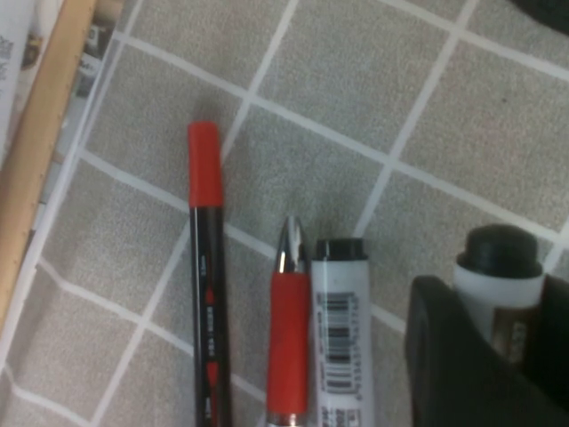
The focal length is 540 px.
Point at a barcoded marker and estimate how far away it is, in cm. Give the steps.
Location: (341, 339)
Endpoints: (313, 334), (370, 332)
Span in pixels = sqrt((370 - 313)**2 + (334 - 332)**2) = 57 px
Real span ~ 1.5 cm
Depth = focal length * real span / span in pixels = 540 * 1.5 / 57 = 14.2 cm
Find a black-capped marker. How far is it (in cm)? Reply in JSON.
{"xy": [497, 267], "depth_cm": 10.2}
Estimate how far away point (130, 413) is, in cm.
17.5
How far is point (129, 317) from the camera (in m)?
0.176
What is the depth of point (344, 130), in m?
0.159
